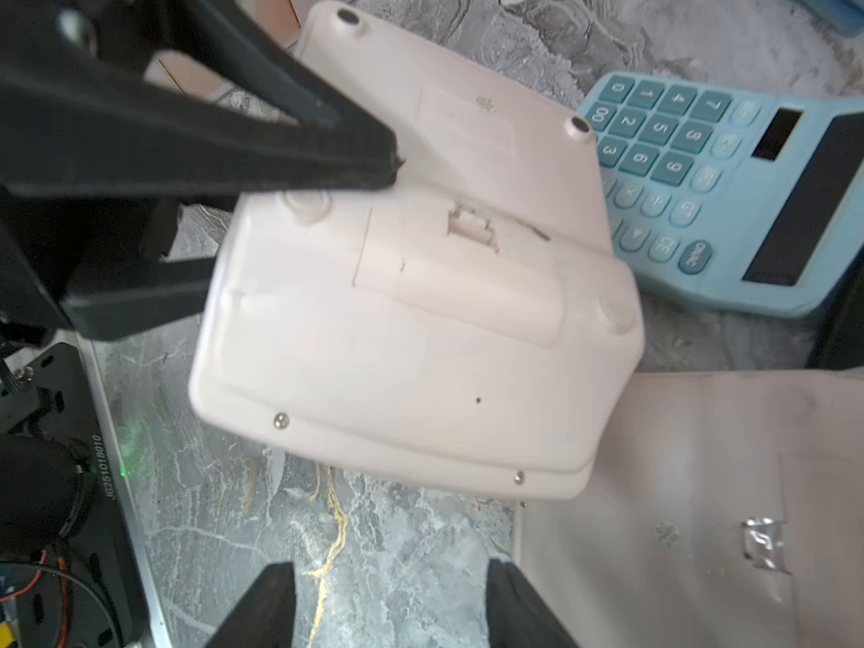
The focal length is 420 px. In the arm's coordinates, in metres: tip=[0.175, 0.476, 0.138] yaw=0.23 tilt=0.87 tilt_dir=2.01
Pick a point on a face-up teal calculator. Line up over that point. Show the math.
Face-up teal calculator: pixel (750, 185)
Going straight down, the gripper lands at: (455, 553)
Gap right in the picture ≈ 0.155 m
Gap up in the picture ≈ 0.159 m
Picture right, in the arm's axes = (cos(yaw), sin(yaw)) = (cos(0.23), sin(0.23)) = (0.974, 0.228)
Picture up, in the arm's axes = (-sin(yaw), cos(yaw)) = (-0.228, 0.974)
Move = gap right × picture right + gap up × picture up = 0.155 × (0.974, 0.228) + 0.159 × (-0.228, 0.974) = (0.115, 0.190) m
Goal = tip + move = (0.175, 0.476) + (0.115, 0.190) = (0.290, 0.666) m
Distance to move = √(0.115² + 0.190²) = 0.222 m
Lined up to begin with (within 0.02 m)? 0.222 ≥ 0.02, so no
